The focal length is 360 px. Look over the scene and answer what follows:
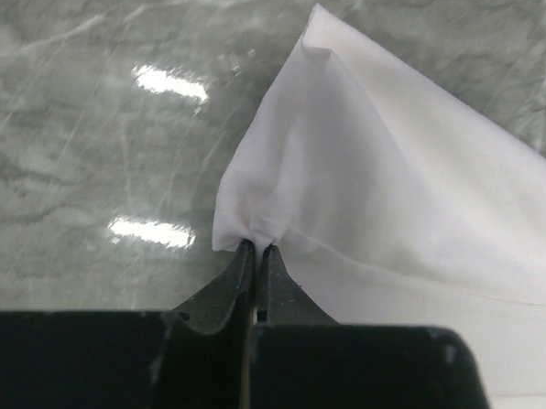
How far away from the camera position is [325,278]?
156mm

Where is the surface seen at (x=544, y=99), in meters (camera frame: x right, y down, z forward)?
(0.113, -0.044, 0.147)

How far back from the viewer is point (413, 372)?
0.098 ft

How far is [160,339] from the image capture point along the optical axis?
3.4cm

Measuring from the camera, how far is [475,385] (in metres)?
0.029

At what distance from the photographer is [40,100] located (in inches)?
5.21

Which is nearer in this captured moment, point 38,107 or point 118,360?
point 118,360

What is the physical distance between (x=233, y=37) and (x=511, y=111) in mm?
117

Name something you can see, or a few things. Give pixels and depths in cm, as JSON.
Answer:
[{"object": "white t-shirt", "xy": [396, 189], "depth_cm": 14.6}]

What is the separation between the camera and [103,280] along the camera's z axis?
0.499 ft

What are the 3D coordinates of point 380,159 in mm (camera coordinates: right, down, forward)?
(43, -18, 143)

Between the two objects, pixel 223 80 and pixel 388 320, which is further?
pixel 388 320

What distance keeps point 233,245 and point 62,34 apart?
0.327 feet

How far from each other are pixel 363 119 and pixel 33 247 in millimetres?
143

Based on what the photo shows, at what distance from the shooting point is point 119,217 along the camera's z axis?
146 millimetres

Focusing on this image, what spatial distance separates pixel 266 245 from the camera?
0.148m

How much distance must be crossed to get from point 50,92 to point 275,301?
4.50 inches

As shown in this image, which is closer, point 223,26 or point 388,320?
point 223,26
